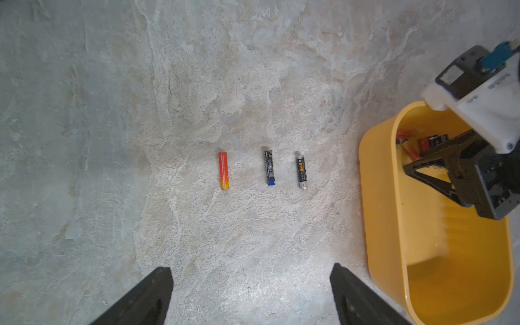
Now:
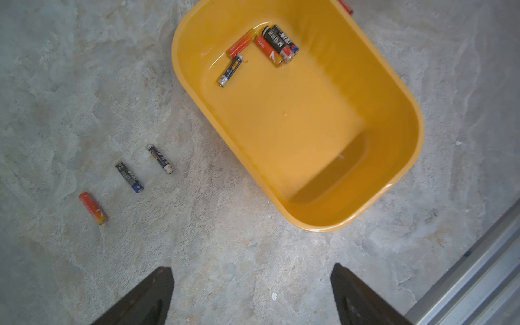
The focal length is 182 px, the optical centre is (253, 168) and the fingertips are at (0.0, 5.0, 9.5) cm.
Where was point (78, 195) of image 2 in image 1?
[215, 148]
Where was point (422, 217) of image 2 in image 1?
out of view
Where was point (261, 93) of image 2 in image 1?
[396, 179]
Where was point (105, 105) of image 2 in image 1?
[282, 94]
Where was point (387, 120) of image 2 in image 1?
[472, 265]
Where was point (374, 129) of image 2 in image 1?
[452, 261]
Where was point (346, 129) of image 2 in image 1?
[431, 247]
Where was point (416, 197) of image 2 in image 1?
out of view
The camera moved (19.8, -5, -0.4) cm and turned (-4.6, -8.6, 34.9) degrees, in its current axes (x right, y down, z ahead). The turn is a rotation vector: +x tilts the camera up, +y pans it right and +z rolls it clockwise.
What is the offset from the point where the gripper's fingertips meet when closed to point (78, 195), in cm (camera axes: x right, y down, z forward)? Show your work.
In image 1: (215, 148)
Lens distortion: small
Corrected for the turn = (215, 148) rotated by (4.6, 8.6, -34.9) degrees = (232, 152)
Disparity in x = 232 - 78 = 154 px
Pixels from centre = 232 - 253 = -21 px
Depth = (focal length · move right - pixels from centre · move ahead) / disparity = (182 · 19.8 - (-21) · (-0.4)) / 154 = (3603.6 - 8.4) / 154 = 3595.2 / 154 = 23.3 cm
Right of the camera ≈ -22.4 cm
Down from the camera ≈ 3.1 cm
From the fingertips = (right, down, depth) - fingertips = (-22.4, 3.1, 23.3) - (0.0, 5.0, 9.5) = (-22.4, -1.9, 13.8) cm
Is that point where the fingertips would close? no
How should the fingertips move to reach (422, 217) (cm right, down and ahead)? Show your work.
In image 1: out of view, so can't triangulate
Depth ≈ 23.4 cm
Right of the camera ≈ 21.7 cm
Down from the camera ≈ 5.9 cm
From the fingertips = (right, down, depth) - fingertips = (21.7, 5.9, 23.4) - (0.0, 5.0, 9.5) = (21.7, 0.9, 13.9) cm
Is that point where the fingertips would close? no
